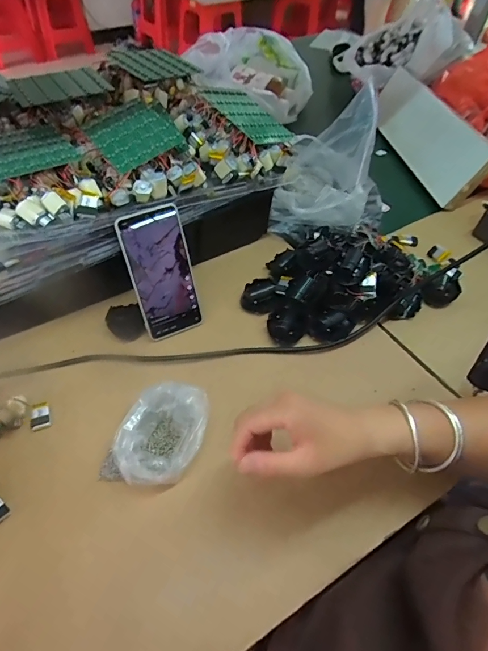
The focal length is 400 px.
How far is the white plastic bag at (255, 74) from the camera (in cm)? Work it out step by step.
Edge pixels: (200, 36), (311, 95)
True size across the view ~ 32.2 cm
Size in pixels = sqrt((311 - 200)**2 + (95 - 36)**2) = 126 px
Distance from the camera = focal length * true size / size in pixels = 400 * 32.2 / 126 = 102.2 cm
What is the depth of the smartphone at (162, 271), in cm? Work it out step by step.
Edge pixels: (143, 209), (180, 332)
True size across the view ~ 16.5 cm
Size in pixels = sqrt((180 - 143)**2 + (332 - 209)**2) = 128 px
Distance from the camera = focal length * true size / size in pixels = 400 * 16.5 / 128 = 51.6 cm
